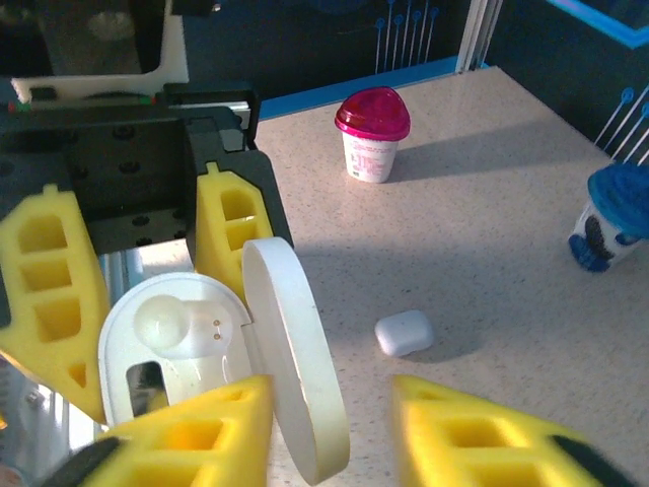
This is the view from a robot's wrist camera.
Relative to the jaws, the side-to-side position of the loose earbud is 0.08 m to the right.
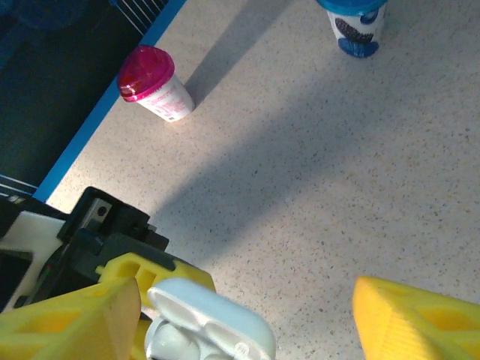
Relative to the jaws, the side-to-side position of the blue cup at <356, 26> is 0.14 m to the right.
